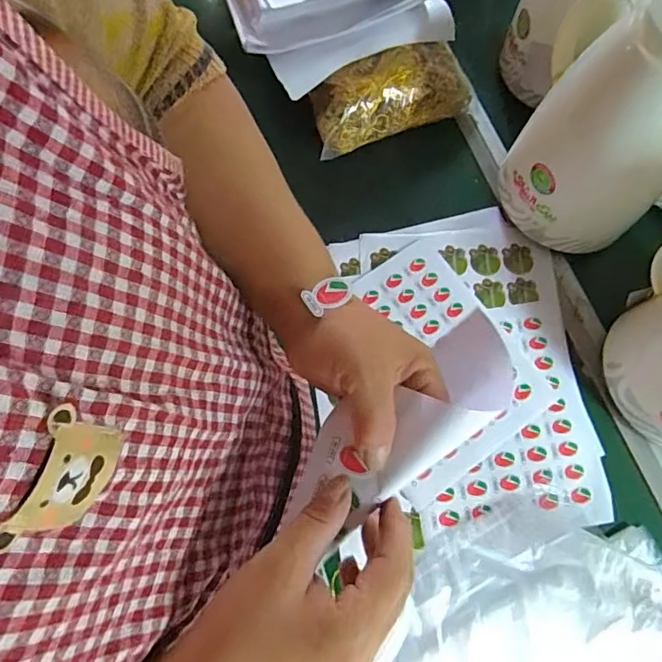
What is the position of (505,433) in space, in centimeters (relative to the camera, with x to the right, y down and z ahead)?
(17.7, 10.2, 52.3)

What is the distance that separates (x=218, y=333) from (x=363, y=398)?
87 mm

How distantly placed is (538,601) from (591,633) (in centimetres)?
5.3

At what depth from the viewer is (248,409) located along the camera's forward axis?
317mm

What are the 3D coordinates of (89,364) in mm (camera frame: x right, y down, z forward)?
(-90, 12, 202)

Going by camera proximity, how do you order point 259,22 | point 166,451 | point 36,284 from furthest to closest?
point 259,22
point 166,451
point 36,284

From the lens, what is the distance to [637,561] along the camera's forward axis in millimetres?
481

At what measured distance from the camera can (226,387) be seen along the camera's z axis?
28.4 centimetres

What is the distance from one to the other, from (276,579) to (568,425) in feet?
1.25

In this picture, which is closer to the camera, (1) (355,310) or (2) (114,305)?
(2) (114,305)

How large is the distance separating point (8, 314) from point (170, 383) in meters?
0.08

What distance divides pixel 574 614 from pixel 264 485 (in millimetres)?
336

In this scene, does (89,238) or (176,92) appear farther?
(176,92)

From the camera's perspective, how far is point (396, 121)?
601 millimetres

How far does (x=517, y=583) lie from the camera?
19.13 inches

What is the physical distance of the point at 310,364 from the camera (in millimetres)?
287

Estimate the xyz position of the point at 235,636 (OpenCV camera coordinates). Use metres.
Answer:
(-0.042, 0.135, 0.244)

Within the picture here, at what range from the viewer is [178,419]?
0.782 ft

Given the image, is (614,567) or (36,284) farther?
(614,567)

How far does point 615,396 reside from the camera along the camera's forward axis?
1.683 feet

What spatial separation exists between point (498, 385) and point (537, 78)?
46.0 centimetres

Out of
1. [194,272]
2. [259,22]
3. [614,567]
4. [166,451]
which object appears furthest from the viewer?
[259,22]

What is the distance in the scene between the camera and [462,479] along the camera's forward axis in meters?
0.52
